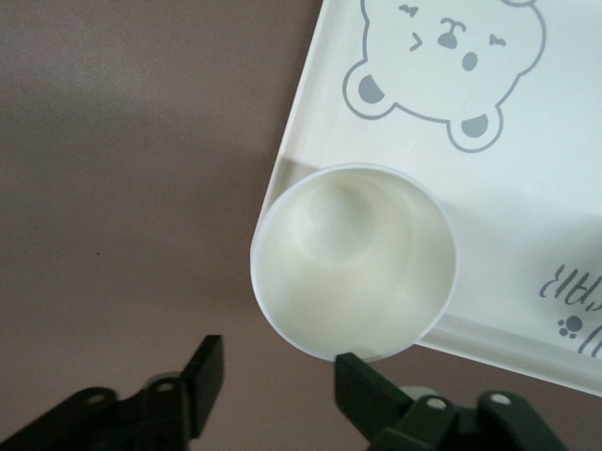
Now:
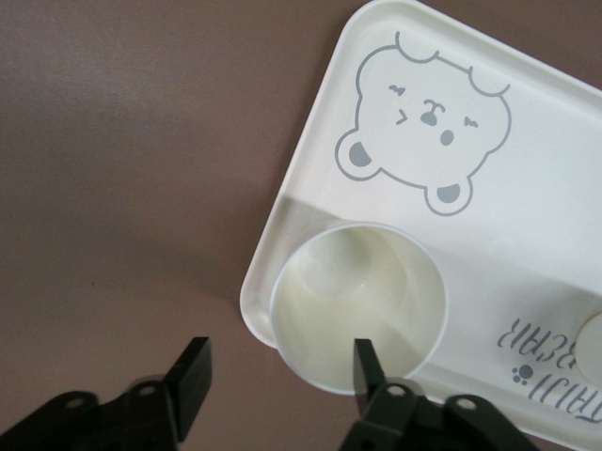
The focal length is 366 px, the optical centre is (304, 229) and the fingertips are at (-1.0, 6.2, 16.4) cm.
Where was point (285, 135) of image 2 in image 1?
[286, 74]
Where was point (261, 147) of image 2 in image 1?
[260, 92]
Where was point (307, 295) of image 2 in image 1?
[307, 262]
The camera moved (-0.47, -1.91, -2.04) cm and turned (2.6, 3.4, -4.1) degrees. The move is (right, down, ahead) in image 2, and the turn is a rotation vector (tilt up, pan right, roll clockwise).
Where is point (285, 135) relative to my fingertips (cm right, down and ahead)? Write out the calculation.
In image 1: (286, 74)
Lens distortion: small
Corrected for the turn = (286, 74) rotated by (-2.6, -3.4, 4.1) degrees = (275, 91)
Disparity in y = 91 - 135 = -44 px
Pixels from centre = 91 - 229 = -138 px
Depth = (focal length * move down - pixels from centre * move ahead) / disparity = (366 * (-1.91) - (-138) * (-2.04)) / (-44) = (-699.06 - 281.52) / (-44) = -980.58 / (-44) = 22.3 cm
Right of the camera = (x - centre x) * depth / focal length = (285 - 304) * 22.3 / 366 = -1.2 cm
Down from the camera = (y - centre y) * depth / focal length = (135 - 229) * 22.3 / 366 = -5.7 cm
Offset = (right, down, depth) - fingertips = (-1.2, -5.7, 22.3) - (-1.0, 6.2, 16.4) = (-0.2, -11.9, 5.9) cm
Between the fingers? no
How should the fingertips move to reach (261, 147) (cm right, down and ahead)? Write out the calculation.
In image 1: (260, 92)
Lens distortion: small
Corrected for the turn = (260, 92) rotated by (-2.6, -3.4, 4.1) degrees = (248, 106)
Disparity in y = 106 - 147 = -41 px
Pixels from centre = 106 - 229 = -123 px
Depth = (focal length * move down - pixels from centre * move ahead) / disparity = (366 * (-1.91) - (-123) * (-2.04)) / (-41) = (-699.06 - 250.92) / (-41) = -949.98 / (-41) = 23.2 cm
Right of the camera = (x - centre x) * depth / focal length = (261 - 304) * 23.2 / 366 = -2.7 cm
Down from the camera = (y - centre y) * depth / focal length = (147 - 229) * 23.2 / 366 = -5.2 cm
Offset = (right, down, depth) - fingertips = (-2.7, -5.2, 23.2) - (-1.0, 6.2, 16.4) = (-1.7, -11.4, 6.8) cm
Between the fingers? no
